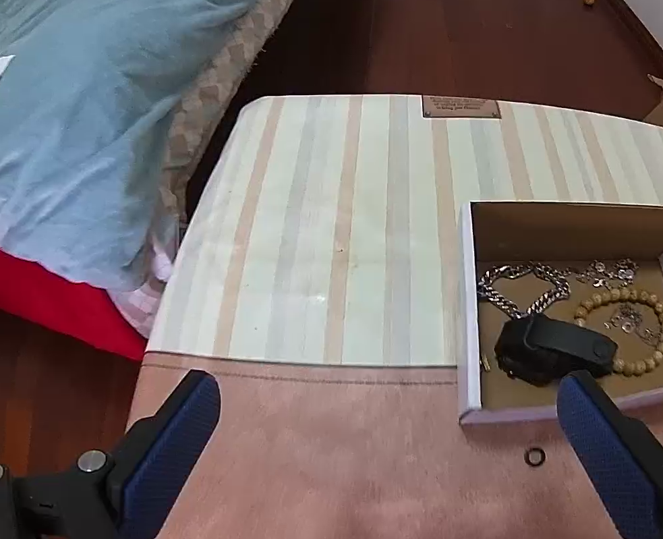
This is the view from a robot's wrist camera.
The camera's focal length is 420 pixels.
Operator: Let me check the distance from the open white cardboard box near <467, 308> to the blue duvet near <79, 65>. (Unit: metres) Use a full sentence.
Robot: The open white cardboard box near <467, 308> and the blue duvet near <79, 65> sit about 0.366 m from each other.
Operator: Quick sanity check: the surface at <598, 77> more than 2 m out from the camera? Yes or no?
Robot: No
Operator: Which has the larger depth value, the open white cardboard box near <467, 308> or the blue duvet near <79, 65>? Use a full sentence.
Robot: Depth comparison of the open white cardboard box near <467, 308> and the blue duvet near <79, 65>: the farther is the blue duvet.
Operator: Give me the range from the camera to the surface at <357, 493>. (Unit: metres) Use a full sentence.
Robot: Relative to the camera, the surface at <357, 493> sits at a depth of 0.227 m.
